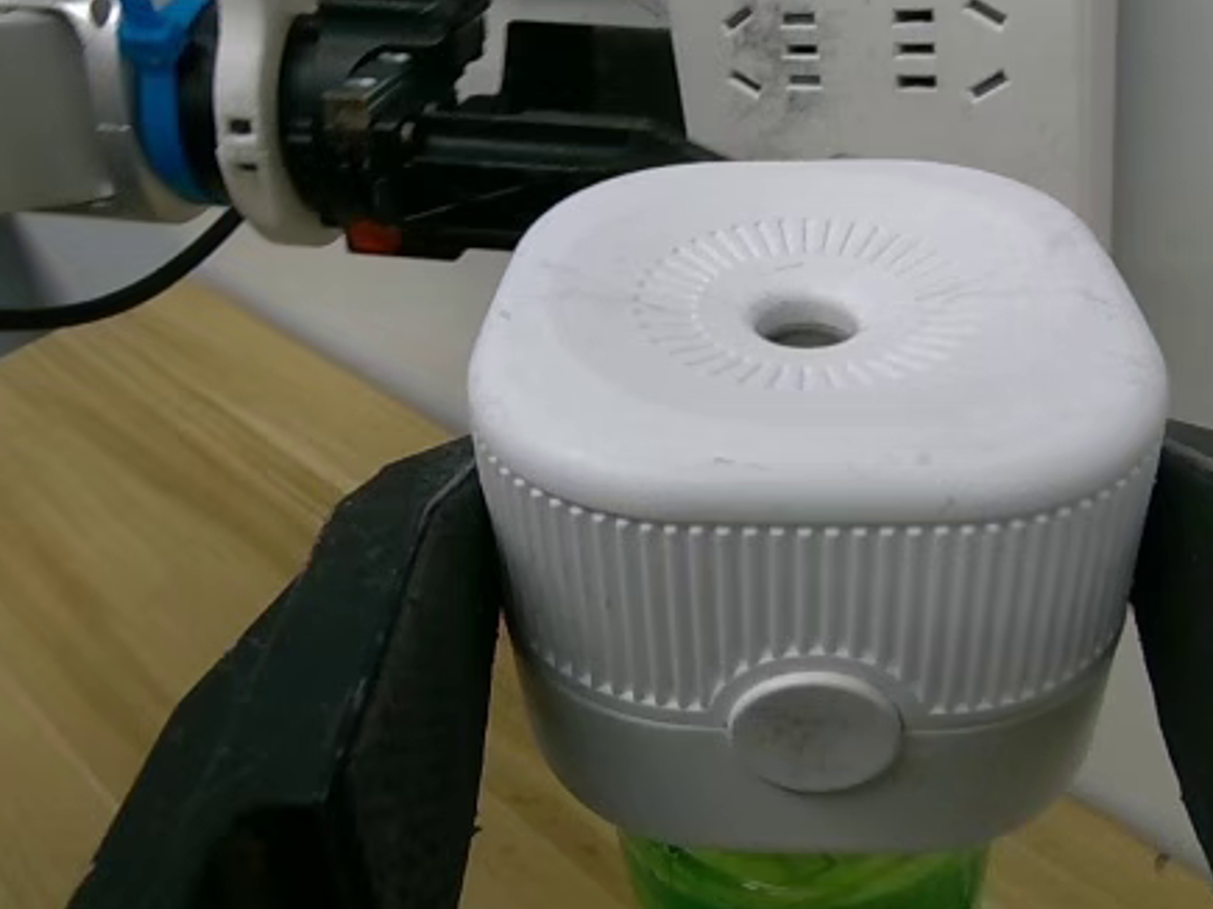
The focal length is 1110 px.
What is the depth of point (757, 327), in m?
0.095
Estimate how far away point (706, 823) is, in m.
0.087
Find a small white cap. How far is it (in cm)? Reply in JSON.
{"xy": [815, 422], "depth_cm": 7.5}
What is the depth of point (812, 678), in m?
0.076
